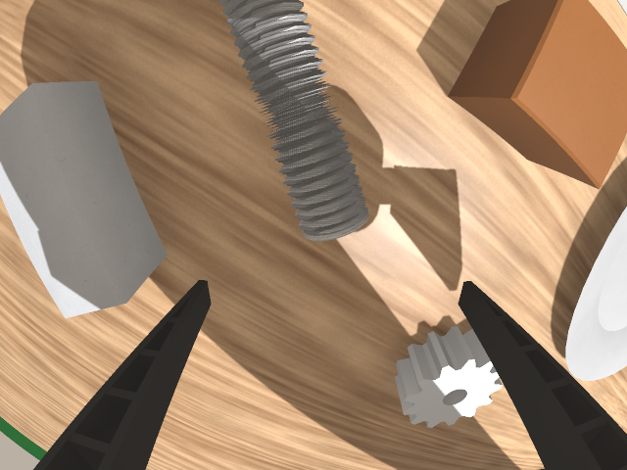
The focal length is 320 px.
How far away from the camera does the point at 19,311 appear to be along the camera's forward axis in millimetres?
140

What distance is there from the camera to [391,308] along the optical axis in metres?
0.130

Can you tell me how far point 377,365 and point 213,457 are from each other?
0.484 ft

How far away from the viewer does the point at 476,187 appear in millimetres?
109

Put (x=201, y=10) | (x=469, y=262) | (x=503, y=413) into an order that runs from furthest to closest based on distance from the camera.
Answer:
1. (x=503, y=413)
2. (x=469, y=262)
3. (x=201, y=10)

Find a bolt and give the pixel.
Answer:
[312,152]

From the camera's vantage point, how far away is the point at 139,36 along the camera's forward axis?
0.088m

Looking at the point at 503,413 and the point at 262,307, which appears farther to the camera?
the point at 503,413

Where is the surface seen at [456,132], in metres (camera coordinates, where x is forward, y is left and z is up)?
(0.101, -0.049, 0.035)

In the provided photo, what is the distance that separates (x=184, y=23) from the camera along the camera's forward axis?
87 millimetres

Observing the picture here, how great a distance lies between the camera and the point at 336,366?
0.144 metres

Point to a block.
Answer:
(74, 198)

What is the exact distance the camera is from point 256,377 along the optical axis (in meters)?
0.148

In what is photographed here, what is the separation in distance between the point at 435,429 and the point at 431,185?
156 mm

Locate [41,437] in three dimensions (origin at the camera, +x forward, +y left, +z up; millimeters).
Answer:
(216, 297, -221)

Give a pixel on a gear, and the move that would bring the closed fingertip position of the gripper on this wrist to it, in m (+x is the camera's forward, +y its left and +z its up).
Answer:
(445, 375), offset (-0.002, -0.045, -0.035)

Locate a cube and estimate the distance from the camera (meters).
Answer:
(551,85), 0.056 meters

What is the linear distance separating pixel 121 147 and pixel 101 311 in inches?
3.34

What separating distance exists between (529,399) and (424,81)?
0.102 metres

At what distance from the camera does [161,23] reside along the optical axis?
87 millimetres

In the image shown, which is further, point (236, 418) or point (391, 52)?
point (236, 418)
